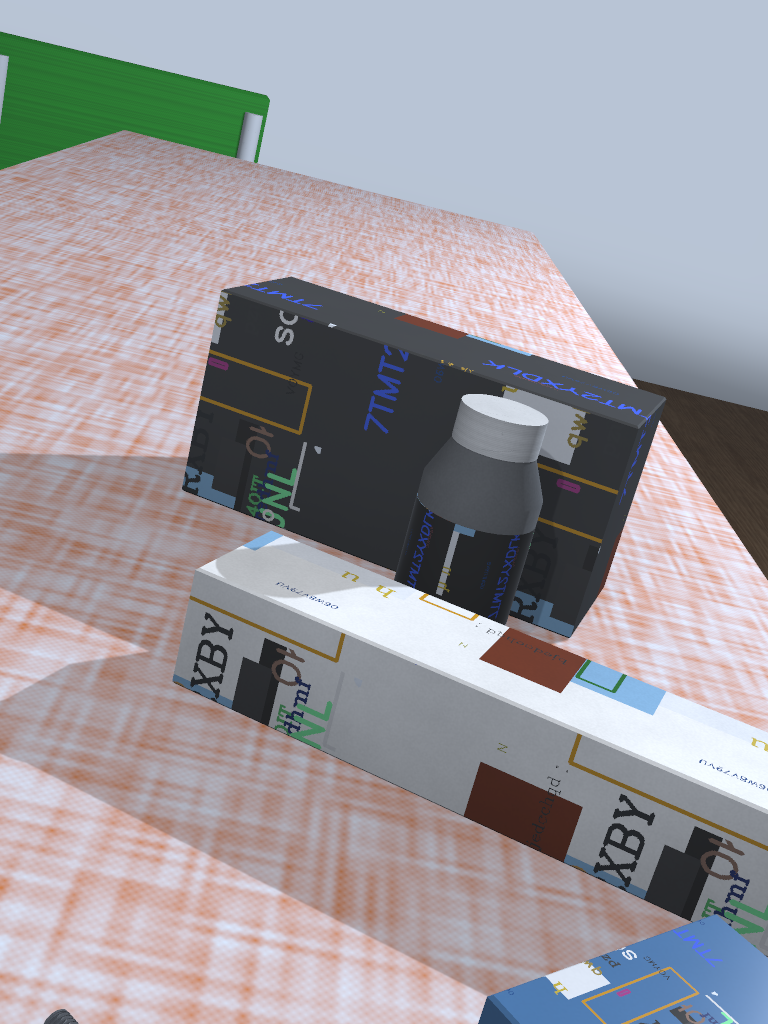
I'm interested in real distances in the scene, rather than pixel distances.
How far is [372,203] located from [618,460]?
1177 millimetres

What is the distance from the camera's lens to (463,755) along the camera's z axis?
0.350m

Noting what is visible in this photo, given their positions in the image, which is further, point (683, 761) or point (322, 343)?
point (322, 343)

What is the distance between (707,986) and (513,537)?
17.9 centimetres

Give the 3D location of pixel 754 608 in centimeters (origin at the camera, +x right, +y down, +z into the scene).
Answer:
(16.6, 4.3, 56.7)

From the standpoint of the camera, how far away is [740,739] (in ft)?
1.156

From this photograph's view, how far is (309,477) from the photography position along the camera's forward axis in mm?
509

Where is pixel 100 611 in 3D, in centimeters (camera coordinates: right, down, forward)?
(-9.3, 3.3, 41.6)

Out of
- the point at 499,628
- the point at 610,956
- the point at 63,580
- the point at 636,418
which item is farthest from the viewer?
the point at 636,418

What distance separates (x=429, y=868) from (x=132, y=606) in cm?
14.9

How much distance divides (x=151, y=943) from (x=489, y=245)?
1.276m

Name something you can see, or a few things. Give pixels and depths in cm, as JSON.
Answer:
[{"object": "box", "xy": [378, 406], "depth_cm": 49.0}]

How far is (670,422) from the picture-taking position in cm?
435.2

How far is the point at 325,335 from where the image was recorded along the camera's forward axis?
1.611 feet

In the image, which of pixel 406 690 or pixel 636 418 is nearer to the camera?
pixel 406 690

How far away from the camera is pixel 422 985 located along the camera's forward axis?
0.288 m

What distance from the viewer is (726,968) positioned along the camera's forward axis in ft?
0.910

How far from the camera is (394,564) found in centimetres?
50.5
